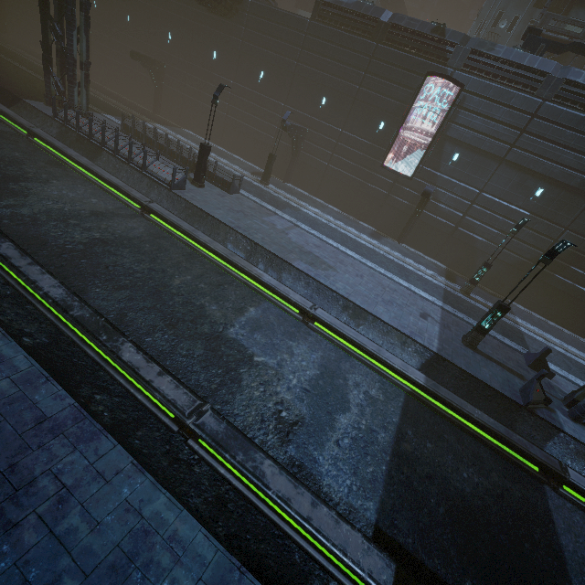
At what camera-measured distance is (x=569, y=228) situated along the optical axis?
66.0 feet

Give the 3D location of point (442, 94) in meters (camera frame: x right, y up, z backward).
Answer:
(10.71, 14.10, -20.84)

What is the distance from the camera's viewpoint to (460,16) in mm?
52719

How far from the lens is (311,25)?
76.2ft

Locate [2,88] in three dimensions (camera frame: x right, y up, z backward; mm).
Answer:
(-20293, 14285, -20453)

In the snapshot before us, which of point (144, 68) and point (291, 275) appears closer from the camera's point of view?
point (291, 275)

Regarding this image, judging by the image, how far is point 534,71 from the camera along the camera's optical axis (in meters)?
18.7

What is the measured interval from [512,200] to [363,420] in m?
20.9

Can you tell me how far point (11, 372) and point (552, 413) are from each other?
17172mm

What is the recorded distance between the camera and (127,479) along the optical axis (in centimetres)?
498

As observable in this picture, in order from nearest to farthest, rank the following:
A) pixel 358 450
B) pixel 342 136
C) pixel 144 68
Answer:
1. pixel 358 450
2. pixel 342 136
3. pixel 144 68

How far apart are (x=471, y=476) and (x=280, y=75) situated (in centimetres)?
3061

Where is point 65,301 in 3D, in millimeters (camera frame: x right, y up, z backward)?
(-6191, -237, -7973)

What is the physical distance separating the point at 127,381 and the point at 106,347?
990 mm

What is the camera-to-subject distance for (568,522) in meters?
8.95

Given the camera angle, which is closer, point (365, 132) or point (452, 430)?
point (452, 430)

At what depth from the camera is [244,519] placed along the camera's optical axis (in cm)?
590

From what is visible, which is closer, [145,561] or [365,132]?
[145,561]

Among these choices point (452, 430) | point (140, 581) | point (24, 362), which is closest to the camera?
point (140, 581)

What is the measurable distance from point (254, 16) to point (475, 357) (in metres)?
31.2

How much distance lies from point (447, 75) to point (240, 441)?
971 inches

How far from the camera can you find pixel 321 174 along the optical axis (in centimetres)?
2683

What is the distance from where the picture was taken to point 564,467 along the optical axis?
9805 mm
